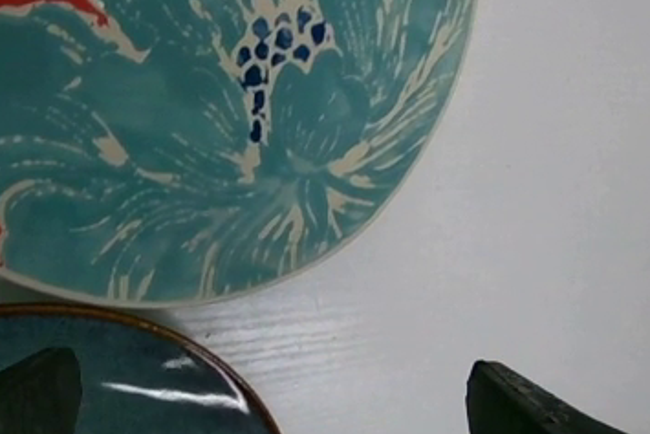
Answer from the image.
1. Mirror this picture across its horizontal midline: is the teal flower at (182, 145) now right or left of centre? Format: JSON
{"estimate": "left"}
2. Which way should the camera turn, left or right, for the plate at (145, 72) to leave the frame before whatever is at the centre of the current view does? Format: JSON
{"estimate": "right"}
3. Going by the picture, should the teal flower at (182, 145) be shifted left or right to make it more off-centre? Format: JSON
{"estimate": "left"}
